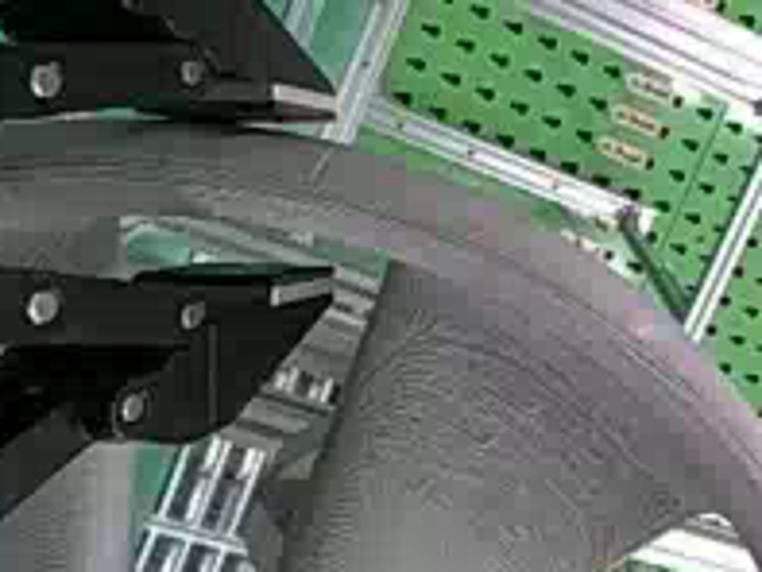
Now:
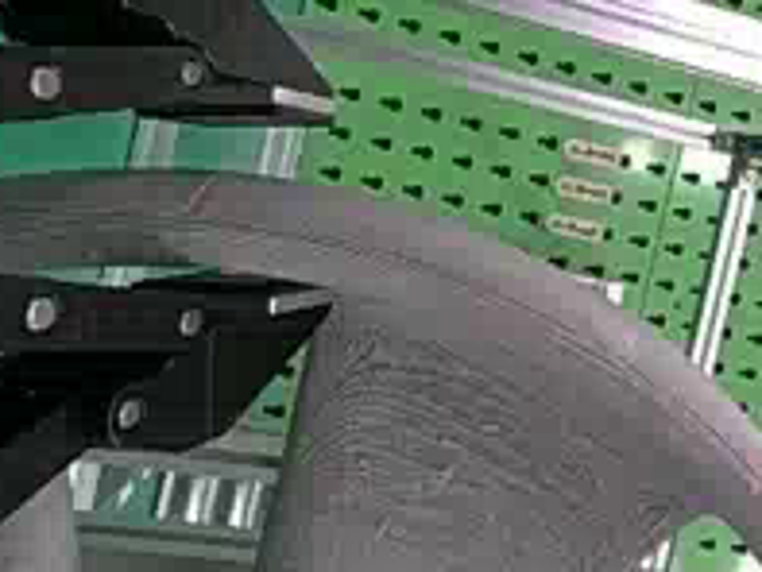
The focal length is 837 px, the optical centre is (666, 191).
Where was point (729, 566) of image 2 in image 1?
hidden
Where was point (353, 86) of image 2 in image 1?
out of view
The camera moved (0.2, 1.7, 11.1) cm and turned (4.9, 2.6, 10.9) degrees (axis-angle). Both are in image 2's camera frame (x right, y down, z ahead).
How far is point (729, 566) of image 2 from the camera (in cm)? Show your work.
In image 1: hidden, so can't triangulate
Depth: about 118.1 cm
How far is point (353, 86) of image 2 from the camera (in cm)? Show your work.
In image 1: out of view, so can't triangulate
Depth: about 102.3 cm
